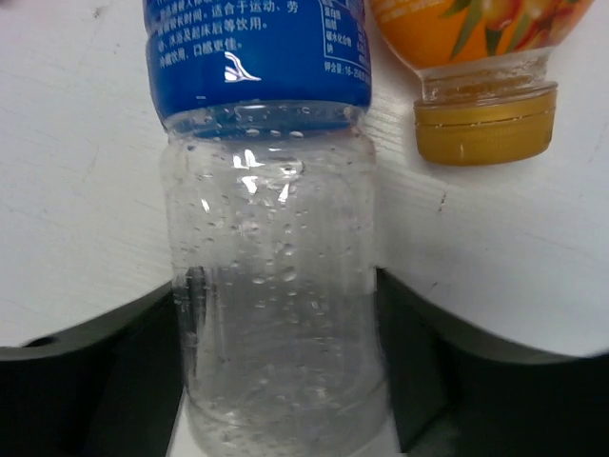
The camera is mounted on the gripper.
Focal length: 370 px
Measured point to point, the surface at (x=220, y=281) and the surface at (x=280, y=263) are 19 mm apart.
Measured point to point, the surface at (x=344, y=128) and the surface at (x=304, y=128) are 14 mm apart.
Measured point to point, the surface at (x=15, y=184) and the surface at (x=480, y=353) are 191 mm apart.
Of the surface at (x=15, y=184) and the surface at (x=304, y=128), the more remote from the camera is the surface at (x=15, y=184).
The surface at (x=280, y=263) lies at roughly 113 mm from the camera.
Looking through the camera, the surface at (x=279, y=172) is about 107 mm away.
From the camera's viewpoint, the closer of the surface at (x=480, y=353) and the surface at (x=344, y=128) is the surface at (x=480, y=353).
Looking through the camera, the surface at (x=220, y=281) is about 114 mm away.
